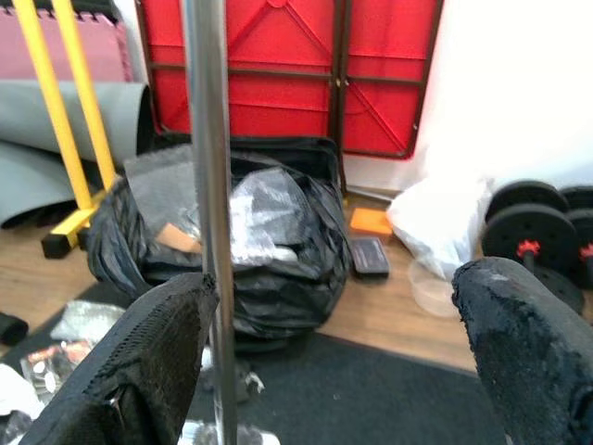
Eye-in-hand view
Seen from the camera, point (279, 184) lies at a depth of 794 millimetres.
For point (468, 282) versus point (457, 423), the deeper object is point (457, 423).
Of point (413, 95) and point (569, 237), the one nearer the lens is point (569, 237).
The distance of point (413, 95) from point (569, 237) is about 525 millimetres.
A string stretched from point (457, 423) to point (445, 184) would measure 570 millimetres.
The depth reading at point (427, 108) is 1112 millimetres.
